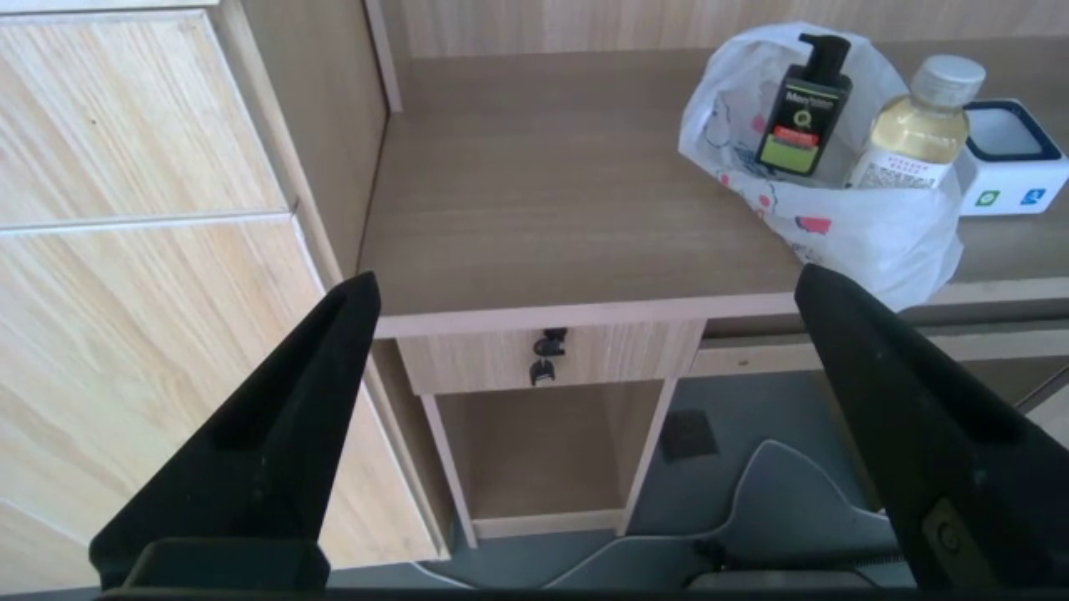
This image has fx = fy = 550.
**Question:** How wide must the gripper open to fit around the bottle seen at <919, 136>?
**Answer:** 0.060 metres.

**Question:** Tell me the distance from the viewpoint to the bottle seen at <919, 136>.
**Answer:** 0.396 metres.

